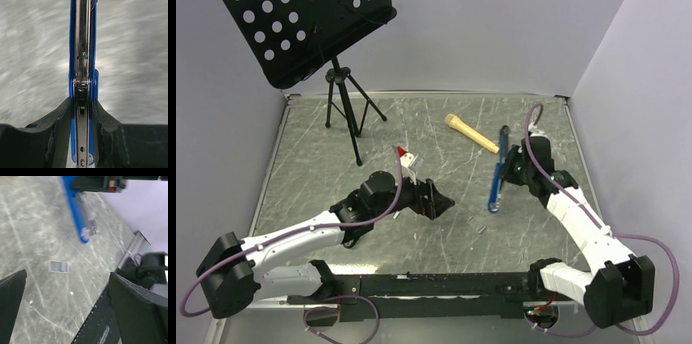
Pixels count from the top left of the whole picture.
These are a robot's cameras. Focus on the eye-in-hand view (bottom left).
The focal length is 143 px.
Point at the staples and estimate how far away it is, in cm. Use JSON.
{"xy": [58, 266], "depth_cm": 37.2}
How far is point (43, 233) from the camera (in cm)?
38.8
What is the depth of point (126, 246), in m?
0.571
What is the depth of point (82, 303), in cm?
37.6
